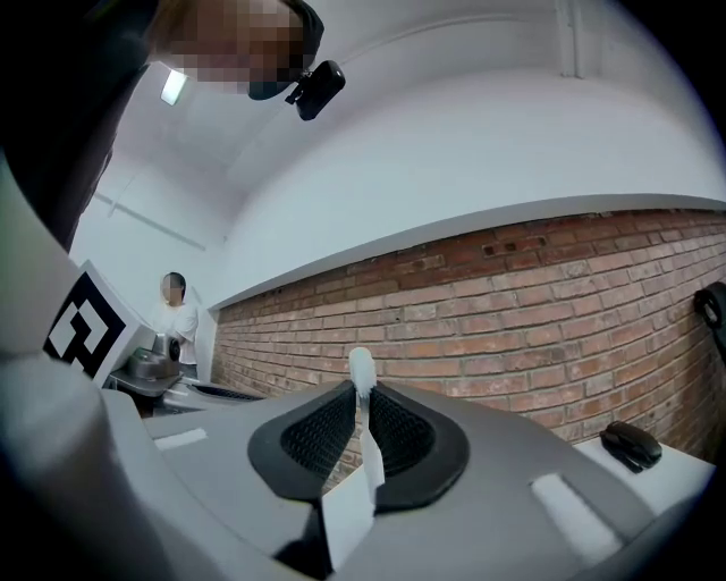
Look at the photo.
**Question:** the point at column 488, row 323 further from lens than the point at column 276, row 200
(Y/N)
**Answer:** N

**Question:** What's the depth of the point at column 450, row 364 in this frame (mm)?
**Answer:** 435

**Question:** In this image, is the point at column 246, row 319 over 600 mm away from the camera? (Y/N)
**Answer:** Y

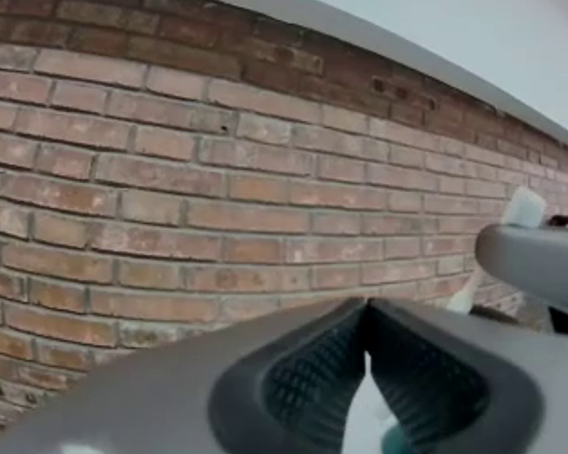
**Question:** the point at column 214, row 123 further from lens than the point at column 511, row 138
(Y/N)
**Answer:** N

**Question:** What's the depth of the point at column 255, row 76 in this frame (mm)?
**Answer:** 495

**Question:** In this image, is the point at column 353, row 187 over 790 mm away from the camera? (Y/N)
**Answer:** N

